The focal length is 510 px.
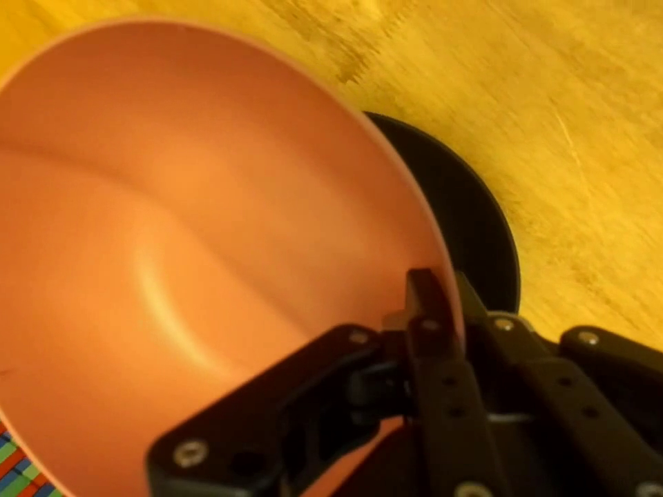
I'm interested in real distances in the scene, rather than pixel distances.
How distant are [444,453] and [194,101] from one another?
0.478ft

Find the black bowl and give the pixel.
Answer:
[475, 220]

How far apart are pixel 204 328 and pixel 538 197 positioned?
0.659ft

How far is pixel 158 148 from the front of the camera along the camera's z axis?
0.650 ft

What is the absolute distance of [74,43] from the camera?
0.483 feet

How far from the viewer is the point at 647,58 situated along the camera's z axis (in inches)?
10.28

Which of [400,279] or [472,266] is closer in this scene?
[400,279]

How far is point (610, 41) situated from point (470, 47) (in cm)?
7.1

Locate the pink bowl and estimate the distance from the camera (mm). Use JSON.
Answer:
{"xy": [135, 227], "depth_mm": 220}

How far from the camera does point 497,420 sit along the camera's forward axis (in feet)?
0.317

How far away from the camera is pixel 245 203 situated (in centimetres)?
20.7

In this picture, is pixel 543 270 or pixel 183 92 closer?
pixel 183 92

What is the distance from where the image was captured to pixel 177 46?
14.7 cm

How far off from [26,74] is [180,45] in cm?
5.0

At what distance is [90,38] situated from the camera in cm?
14.6

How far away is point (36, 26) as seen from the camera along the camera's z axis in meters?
0.320

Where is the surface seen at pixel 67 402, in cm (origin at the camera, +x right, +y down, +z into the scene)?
(-10.3, 6.0, 20.1)

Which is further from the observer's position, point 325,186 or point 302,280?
point 302,280

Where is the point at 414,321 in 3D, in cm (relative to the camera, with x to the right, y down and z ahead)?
(2.1, 1.9, 13.0)
